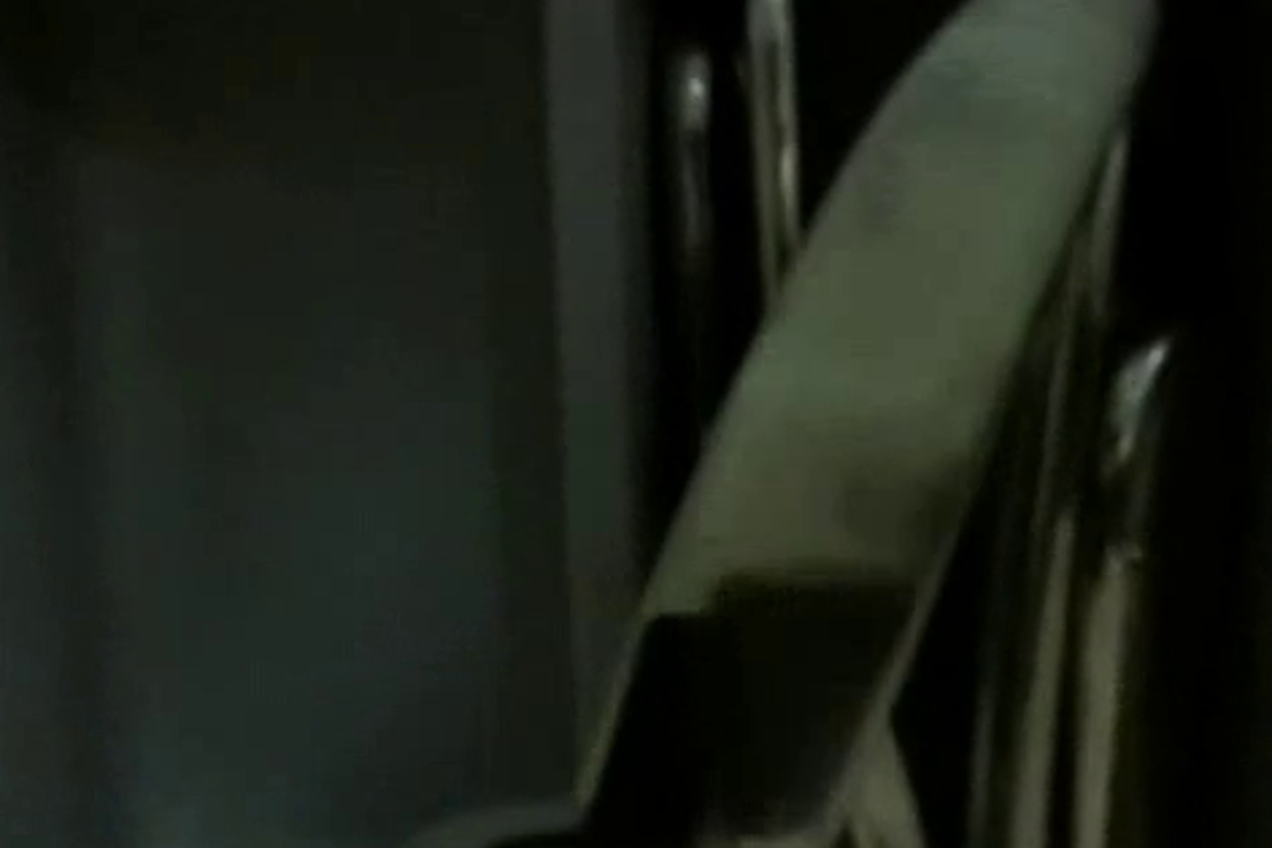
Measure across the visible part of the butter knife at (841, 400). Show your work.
True size ≈ 2.1 cm
Endpoints: (744, 362), (991, 458)
Size in the image = √((991 − 744)² + (458 − 362)²) = 265 px
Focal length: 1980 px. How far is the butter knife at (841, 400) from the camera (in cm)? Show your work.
Depth = focal length × true size / size in the image = 1980 × 2.1 / 265 = 15.7 cm
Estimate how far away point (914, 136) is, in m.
0.16
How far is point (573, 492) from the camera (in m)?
0.17
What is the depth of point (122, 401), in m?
0.20
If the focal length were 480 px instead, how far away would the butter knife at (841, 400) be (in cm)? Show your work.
Depth = focal length × true size / size in the image = 480 × 2.1 / 265 = 3.8 cm
